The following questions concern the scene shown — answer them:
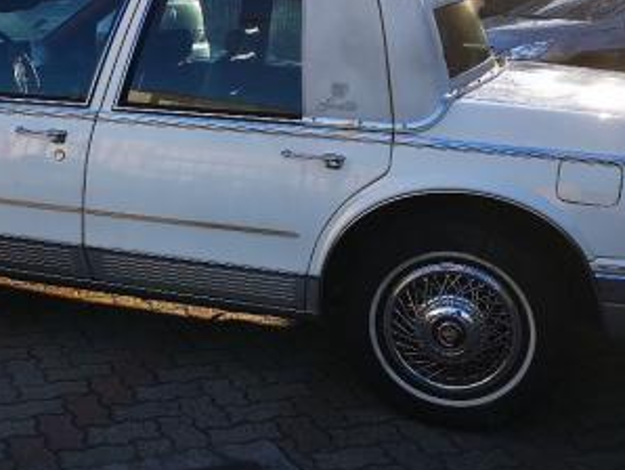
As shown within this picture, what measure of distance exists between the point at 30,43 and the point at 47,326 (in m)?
1.28

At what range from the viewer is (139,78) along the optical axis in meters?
3.75

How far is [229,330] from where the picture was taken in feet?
15.0

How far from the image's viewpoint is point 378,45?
11.8 feet

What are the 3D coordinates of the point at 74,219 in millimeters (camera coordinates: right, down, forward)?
(-932, -60, 3800)

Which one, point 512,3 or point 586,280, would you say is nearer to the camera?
point 586,280

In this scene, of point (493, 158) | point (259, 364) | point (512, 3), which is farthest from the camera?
point (512, 3)

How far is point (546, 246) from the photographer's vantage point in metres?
3.64

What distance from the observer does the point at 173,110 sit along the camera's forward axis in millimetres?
3700

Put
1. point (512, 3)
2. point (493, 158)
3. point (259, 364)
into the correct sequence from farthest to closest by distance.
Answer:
point (512, 3) → point (259, 364) → point (493, 158)

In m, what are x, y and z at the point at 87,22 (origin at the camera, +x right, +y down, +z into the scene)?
(-0.91, -0.86, 3.88)

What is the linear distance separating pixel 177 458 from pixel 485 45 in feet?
7.66

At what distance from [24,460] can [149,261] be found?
92 centimetres

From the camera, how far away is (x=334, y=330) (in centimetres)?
409

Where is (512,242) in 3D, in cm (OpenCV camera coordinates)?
(69, 2, 358)

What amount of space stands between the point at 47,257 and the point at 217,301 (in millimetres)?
713

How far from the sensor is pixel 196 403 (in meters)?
3.79

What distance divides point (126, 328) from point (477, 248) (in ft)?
5.61

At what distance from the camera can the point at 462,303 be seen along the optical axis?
3.62 m

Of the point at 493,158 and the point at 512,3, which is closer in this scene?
the point at 493,158

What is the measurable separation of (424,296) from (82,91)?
60.0 inches

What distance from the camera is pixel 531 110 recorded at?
3651mm
